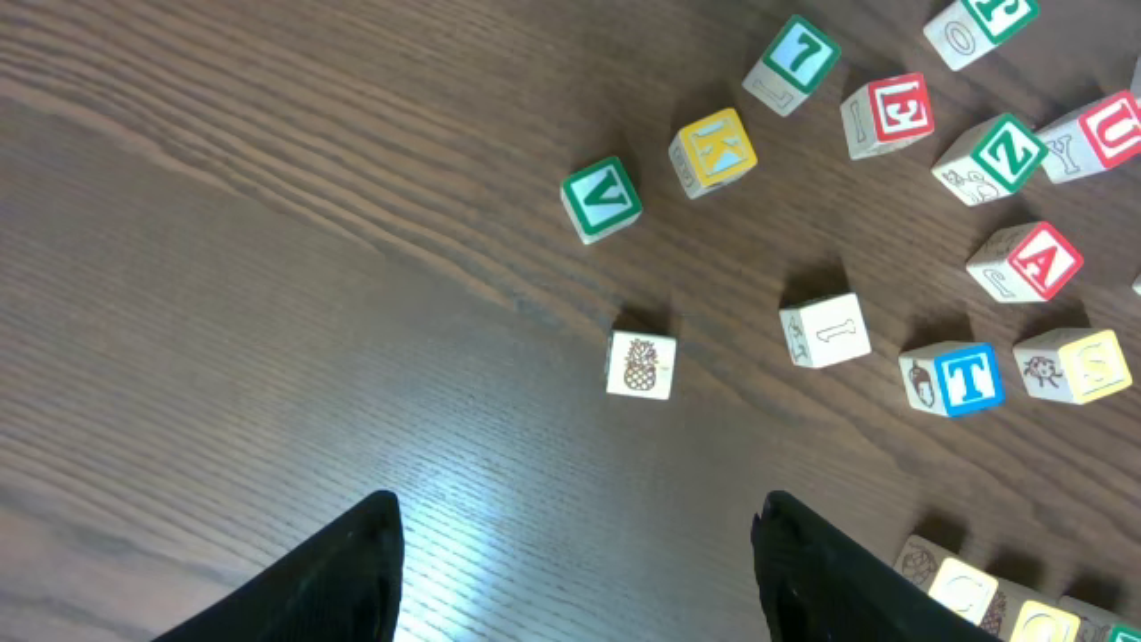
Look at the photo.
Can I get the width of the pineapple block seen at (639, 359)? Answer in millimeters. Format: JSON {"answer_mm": 31}
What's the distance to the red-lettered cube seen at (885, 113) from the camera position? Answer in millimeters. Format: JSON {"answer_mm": 279}
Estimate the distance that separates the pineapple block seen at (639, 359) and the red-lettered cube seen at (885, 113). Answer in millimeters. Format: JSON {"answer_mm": 169}
